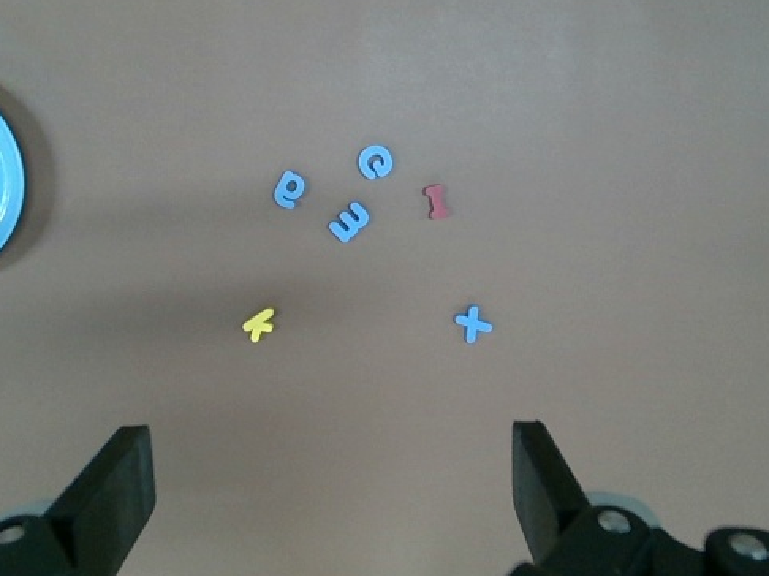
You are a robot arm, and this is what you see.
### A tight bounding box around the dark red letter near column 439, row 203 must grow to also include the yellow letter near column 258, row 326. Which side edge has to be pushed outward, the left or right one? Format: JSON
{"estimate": "left"}

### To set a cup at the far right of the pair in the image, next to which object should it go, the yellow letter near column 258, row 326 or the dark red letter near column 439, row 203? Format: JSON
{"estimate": "the dark red letter"}

